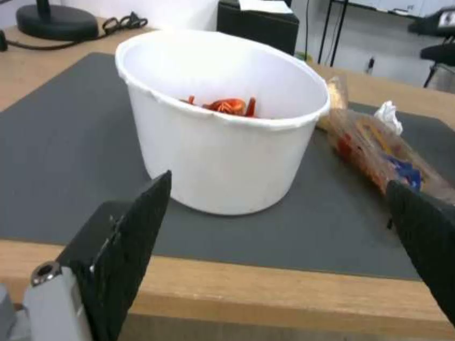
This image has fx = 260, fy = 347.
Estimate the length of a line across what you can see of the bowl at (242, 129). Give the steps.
True size ~ 17.3 cm
Edge pixels: (130, 100), (307, 147)
Apparent size = sqrt((307 - 130)**2 + (147 - 100)**2) = 183 px
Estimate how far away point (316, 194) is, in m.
0.328
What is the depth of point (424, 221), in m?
0.096
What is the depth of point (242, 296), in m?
0.215
